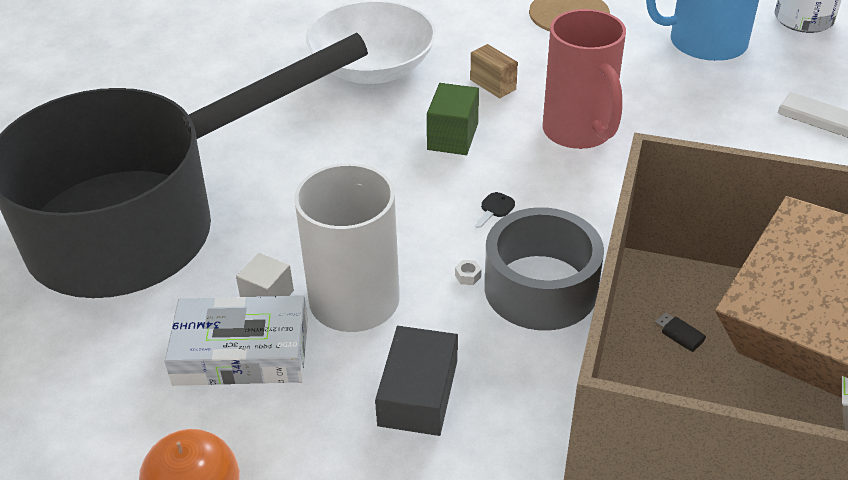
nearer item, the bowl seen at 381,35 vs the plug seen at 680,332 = The plug.
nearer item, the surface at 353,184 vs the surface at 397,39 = The surface at 353,184.
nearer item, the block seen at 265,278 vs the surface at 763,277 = The surface at 763,277.
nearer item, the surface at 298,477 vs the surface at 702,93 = The surface at 298,477.
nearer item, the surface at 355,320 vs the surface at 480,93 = The surface at 355,320.
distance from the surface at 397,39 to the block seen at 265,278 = 39.9 cm.
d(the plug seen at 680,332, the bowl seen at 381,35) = 50.4 cm.
